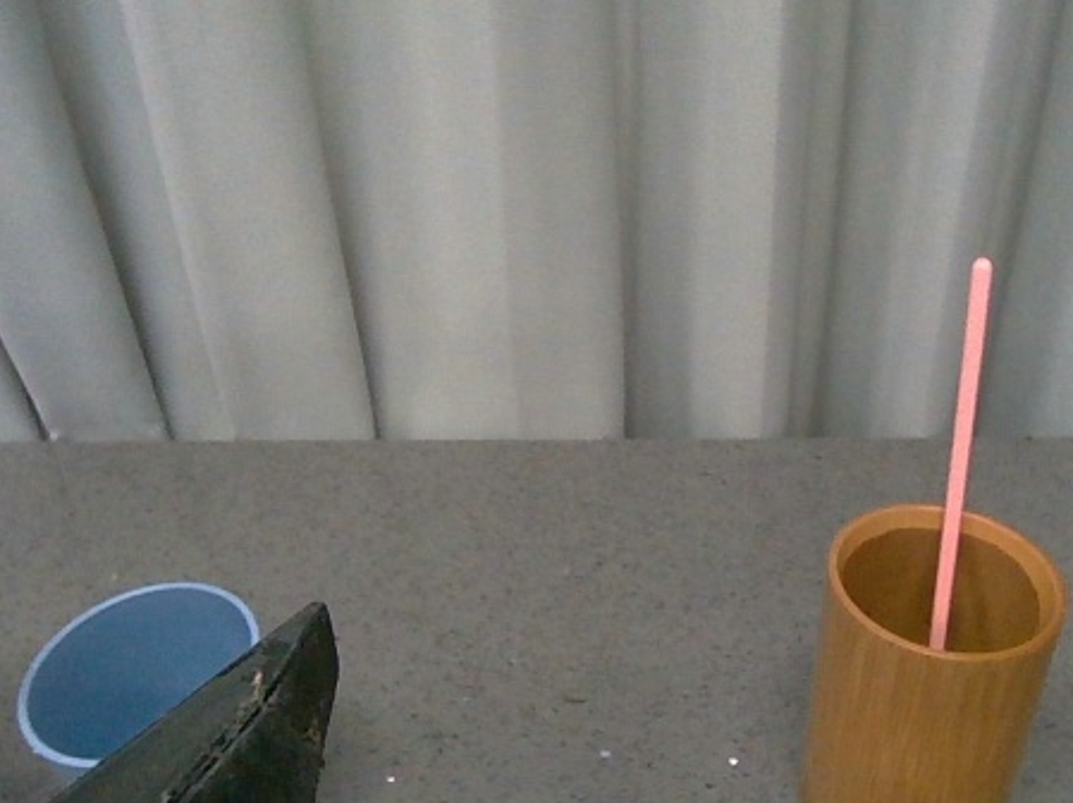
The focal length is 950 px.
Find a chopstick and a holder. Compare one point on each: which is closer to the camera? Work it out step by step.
Chopstick: at (961, 450), depth ~ 35.5 cm
Holder: at (933, 734), depth ~ 32.0 cm
Depths: 32.0 < 35.5
Closer: holder
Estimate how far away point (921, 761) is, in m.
0.33
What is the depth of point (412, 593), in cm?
51.7
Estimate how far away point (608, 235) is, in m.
0.59
